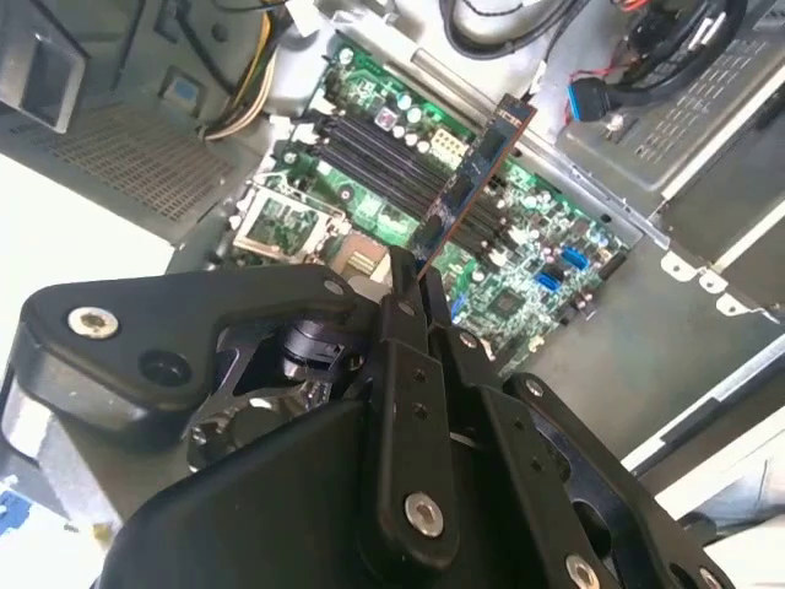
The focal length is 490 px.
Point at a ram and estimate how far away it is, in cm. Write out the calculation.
Location: (471, 172)
Edges: (417, 256), (521, 102)
Span in pixels = sqrt((521 - 417)^2 + (256 - 102)^2) = 186 px
True span: about 5.5 cm
Depth = focal length * true span / span in pixels = 490 * 5.5 / 186 = 14.5 cm
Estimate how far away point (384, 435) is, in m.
0.074
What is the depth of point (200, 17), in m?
0.289
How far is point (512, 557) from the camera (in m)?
0.068
